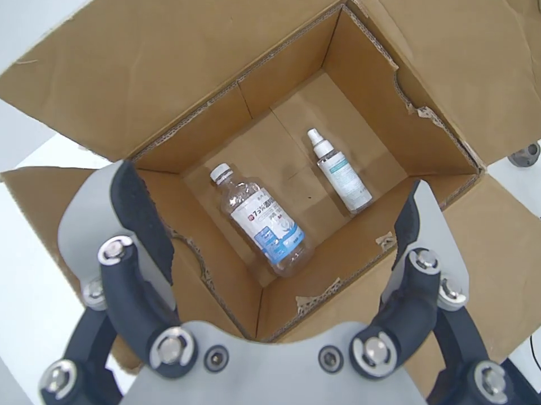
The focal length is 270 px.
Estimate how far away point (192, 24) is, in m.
0.22
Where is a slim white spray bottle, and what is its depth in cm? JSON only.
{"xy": [341, 171], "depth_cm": 38.9}
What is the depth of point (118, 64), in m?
0.21
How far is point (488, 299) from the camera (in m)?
0.22
